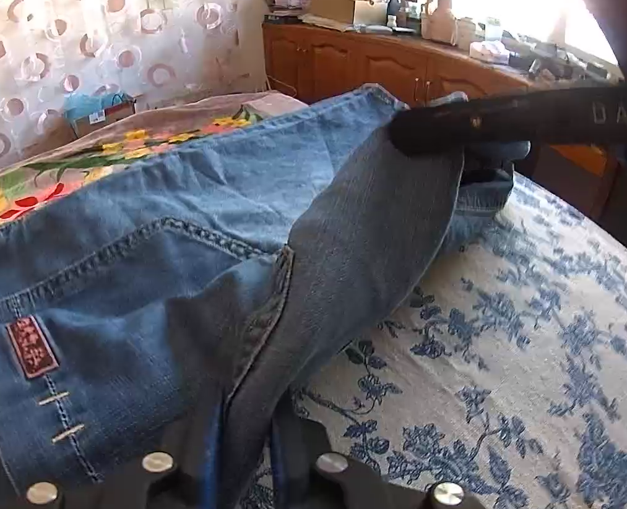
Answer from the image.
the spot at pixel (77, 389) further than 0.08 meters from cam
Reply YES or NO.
YES
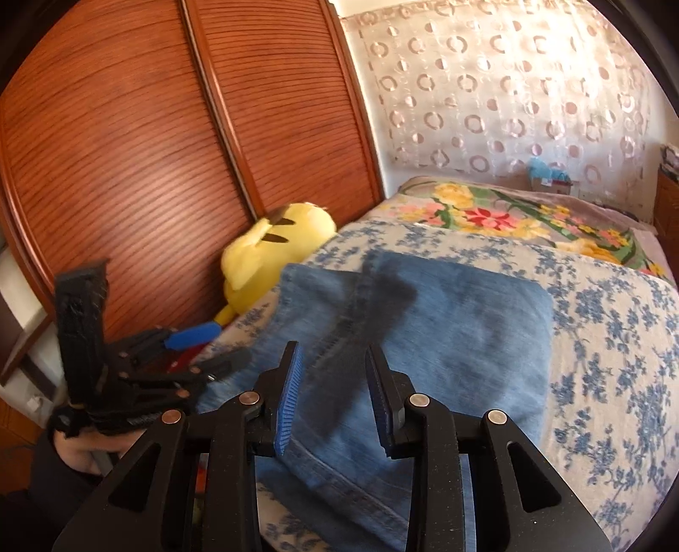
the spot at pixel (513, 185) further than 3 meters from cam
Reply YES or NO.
NO
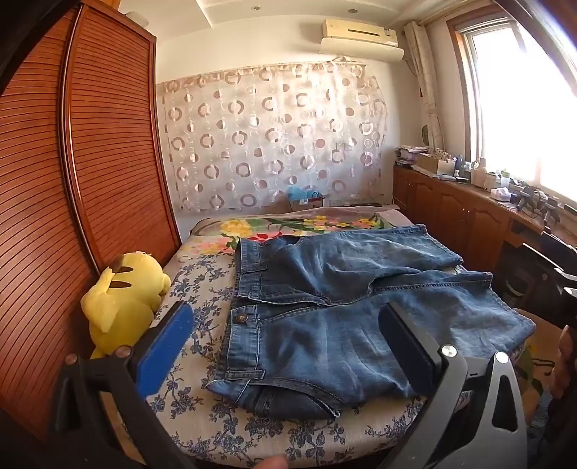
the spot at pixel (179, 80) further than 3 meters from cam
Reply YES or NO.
NO
